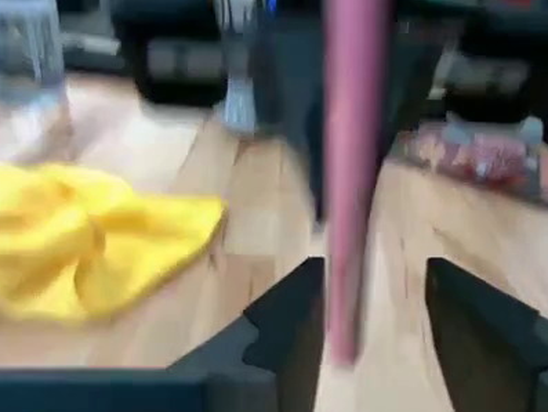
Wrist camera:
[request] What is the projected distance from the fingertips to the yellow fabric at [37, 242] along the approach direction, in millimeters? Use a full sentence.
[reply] Projected onto the approach axis, the distance from the fingertips to the yellow fabric at [37, 242] comes to 120 mm.
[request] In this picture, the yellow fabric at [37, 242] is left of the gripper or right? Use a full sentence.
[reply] Relative to my fingers, the yellow fabric at [37, 242] is on my left.
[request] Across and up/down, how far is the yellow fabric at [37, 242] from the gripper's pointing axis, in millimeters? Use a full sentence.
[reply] Move the gripper 171 mm to the left and 49 mm down.
